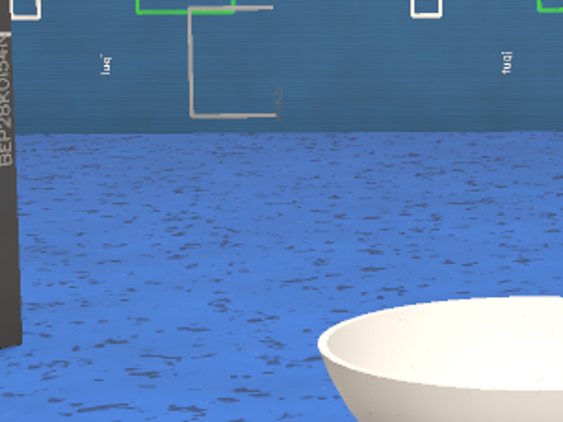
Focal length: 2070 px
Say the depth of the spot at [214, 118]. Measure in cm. 174.2 cm
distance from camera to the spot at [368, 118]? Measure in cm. 172.9 cm
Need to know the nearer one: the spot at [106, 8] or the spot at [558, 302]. the spot at [558, 302]
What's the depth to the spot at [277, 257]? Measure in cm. 114.4 cm
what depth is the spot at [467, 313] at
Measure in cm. 76.7 cm
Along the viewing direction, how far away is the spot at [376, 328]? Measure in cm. 74.6 cm
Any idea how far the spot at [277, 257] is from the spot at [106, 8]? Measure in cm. 64.0 cm
